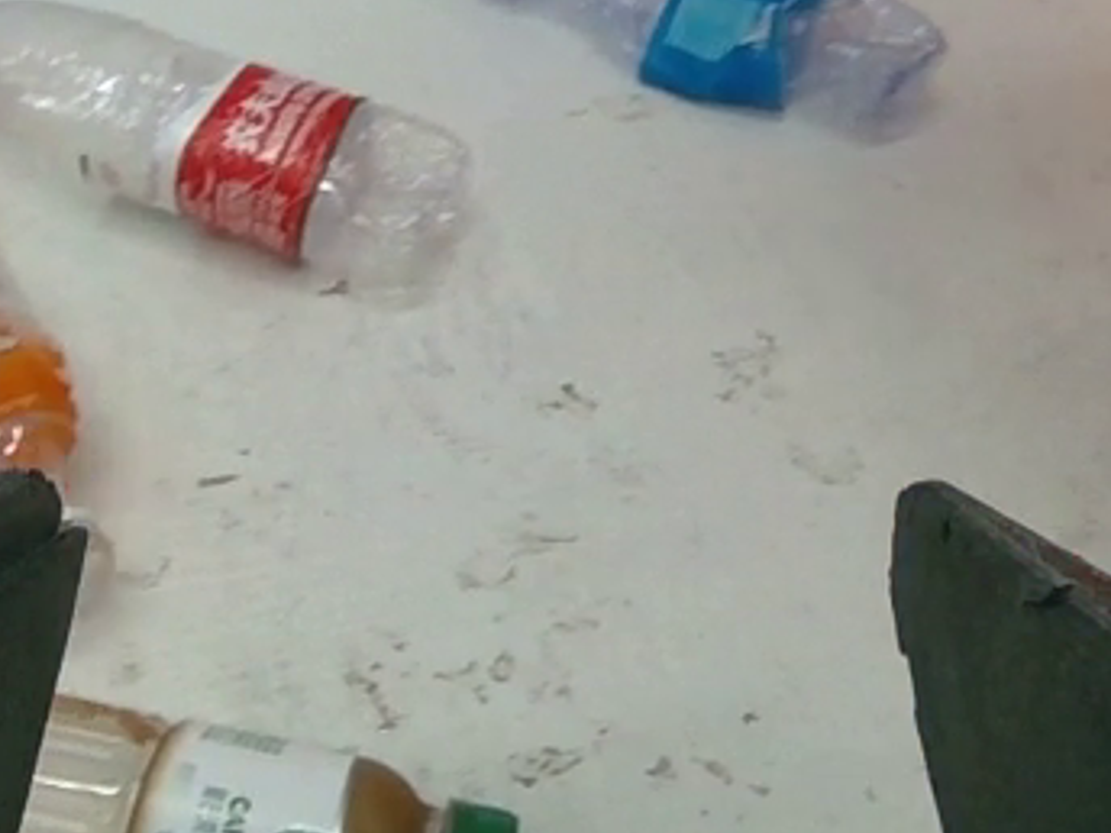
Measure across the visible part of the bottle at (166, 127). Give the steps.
Real span ≈ 6.2 cm
Edges: (139, 201), (197, 47)
Apparent span = √((197 − 139)² + (201 − 47)²) = 165 px
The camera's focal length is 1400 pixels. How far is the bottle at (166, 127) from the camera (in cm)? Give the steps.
Distance from the camera = focal length × real span / apparent span = 1400 × 6.2 / 165 = 52.6 cm
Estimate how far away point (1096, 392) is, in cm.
52.2
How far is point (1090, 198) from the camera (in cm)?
59.1
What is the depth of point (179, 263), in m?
0.514
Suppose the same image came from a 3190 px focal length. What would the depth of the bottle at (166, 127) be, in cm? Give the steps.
Distance from the camera = focal length × real span / apparent span = 3190 × 6.2 / 165 = 119.9 cm
